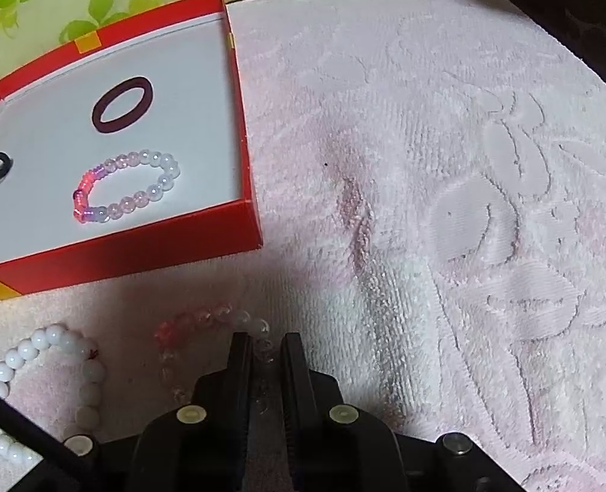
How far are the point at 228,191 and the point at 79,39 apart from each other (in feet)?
0.886

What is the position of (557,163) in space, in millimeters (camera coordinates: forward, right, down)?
(171, 148, -47)

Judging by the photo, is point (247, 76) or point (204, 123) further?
point (247, 76)

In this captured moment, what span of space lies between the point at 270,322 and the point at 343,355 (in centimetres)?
3.0

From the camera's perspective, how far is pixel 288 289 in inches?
5.55

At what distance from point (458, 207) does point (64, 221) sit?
0.197 metres

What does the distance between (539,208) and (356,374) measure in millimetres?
121

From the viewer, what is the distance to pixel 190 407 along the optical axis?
0.079m

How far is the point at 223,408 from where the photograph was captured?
0.080 meters

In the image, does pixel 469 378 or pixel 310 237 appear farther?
pixel 310 237

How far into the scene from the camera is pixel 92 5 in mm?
281

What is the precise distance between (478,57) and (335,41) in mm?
113

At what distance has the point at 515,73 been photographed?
0.733ft

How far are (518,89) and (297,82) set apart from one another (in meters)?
0.158

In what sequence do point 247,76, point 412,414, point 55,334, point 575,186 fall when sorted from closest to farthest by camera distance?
point 412,414 → point 55,334 → point 575,186 → point 247,76

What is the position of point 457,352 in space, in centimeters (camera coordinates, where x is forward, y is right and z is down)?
(12.1, 5.7, 3.8)

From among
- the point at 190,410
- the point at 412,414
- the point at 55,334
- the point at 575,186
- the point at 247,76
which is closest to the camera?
the point at 190,410

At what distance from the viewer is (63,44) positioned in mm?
292

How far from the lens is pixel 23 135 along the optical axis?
0.224 meters

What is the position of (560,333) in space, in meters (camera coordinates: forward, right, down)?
(0.121, 0.107, 0.035)

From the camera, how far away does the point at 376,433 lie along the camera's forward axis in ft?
0.238

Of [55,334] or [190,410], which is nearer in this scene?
[190,410]

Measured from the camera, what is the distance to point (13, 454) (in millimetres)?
98
